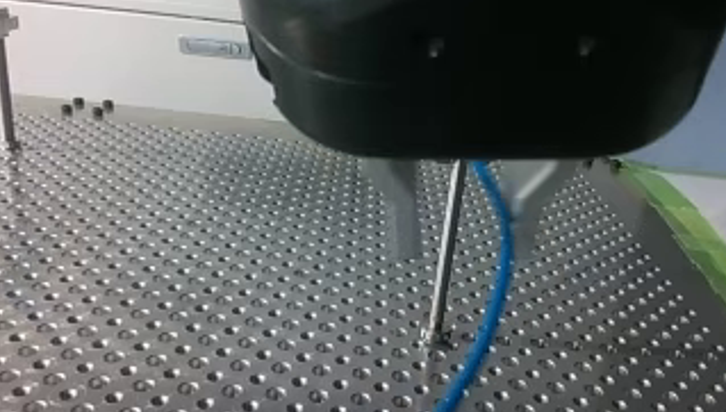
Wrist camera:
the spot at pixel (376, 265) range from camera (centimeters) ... 45.6
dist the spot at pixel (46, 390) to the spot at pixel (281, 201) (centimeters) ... 25.3
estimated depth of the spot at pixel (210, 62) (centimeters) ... 117.8
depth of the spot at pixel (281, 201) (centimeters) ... 54.3
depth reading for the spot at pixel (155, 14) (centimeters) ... 115.4
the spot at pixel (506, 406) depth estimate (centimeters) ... 33.1
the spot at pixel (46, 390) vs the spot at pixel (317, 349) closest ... spot at pixel (46, 390)
